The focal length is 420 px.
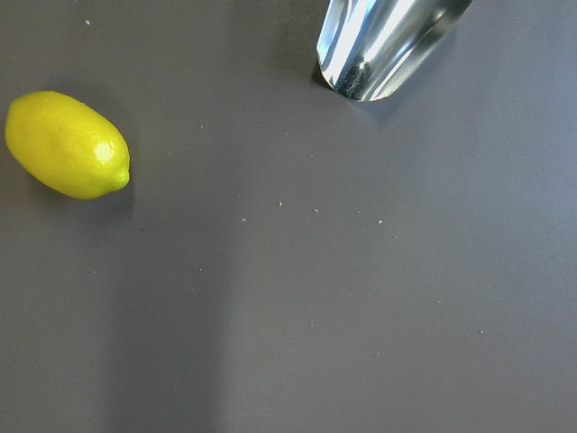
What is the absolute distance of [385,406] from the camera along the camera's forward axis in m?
0.34

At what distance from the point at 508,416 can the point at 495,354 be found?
53 millimetres

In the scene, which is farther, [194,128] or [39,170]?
[194,128]

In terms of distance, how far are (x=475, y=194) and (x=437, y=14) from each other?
0.461 feet

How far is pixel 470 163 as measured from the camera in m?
0.34

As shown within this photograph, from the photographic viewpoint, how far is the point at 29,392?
0.33 m

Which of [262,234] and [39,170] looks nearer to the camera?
[39,170]

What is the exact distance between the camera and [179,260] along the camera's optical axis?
0.33 m

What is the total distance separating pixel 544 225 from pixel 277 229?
218 mm

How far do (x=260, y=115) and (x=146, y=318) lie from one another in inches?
7.28

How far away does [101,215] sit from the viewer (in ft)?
1.08

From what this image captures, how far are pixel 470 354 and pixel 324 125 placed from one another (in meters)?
0.22

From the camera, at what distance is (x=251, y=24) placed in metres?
0.33

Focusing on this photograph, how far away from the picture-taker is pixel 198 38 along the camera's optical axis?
33.0 cm

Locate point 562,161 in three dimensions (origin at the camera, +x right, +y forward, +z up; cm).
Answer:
(22.3, 34.0, 4.3)

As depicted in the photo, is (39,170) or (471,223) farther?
(471,223)

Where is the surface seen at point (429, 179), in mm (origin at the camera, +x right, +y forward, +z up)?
(113, 337, 29)

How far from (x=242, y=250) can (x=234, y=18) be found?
18.4cm

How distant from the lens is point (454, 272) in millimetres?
338

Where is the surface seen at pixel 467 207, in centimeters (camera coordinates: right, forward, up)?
(14.4, 33.8, 0.7)

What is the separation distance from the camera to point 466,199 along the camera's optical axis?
1.108 feet
